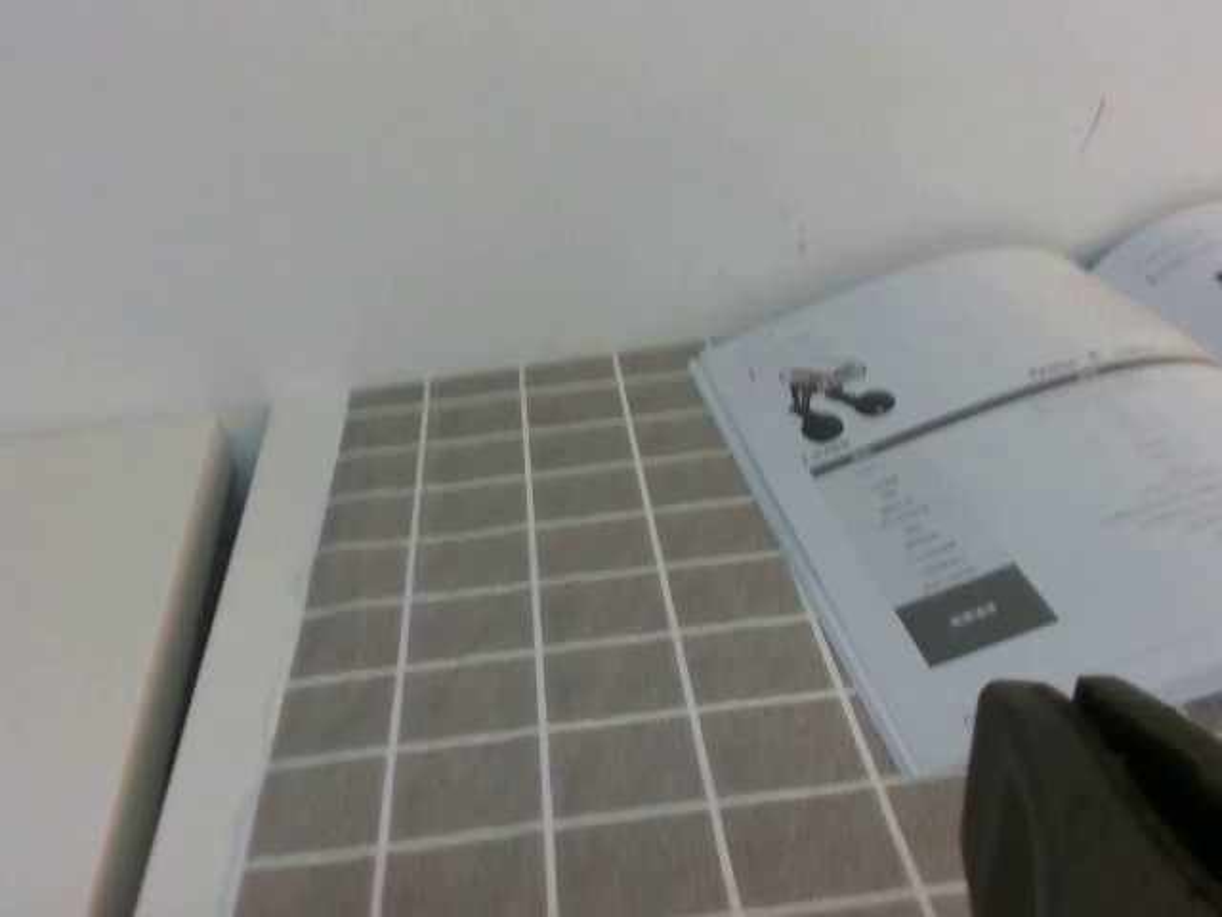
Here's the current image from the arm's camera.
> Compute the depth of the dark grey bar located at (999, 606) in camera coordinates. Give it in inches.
Roughly 15.3 inches.
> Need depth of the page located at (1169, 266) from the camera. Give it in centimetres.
Roughly 57.6 centimetres.
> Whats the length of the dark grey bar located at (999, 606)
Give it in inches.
Roughly 1.7 inches.
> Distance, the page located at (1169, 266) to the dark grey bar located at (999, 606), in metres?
Roughly 0.281 metres.
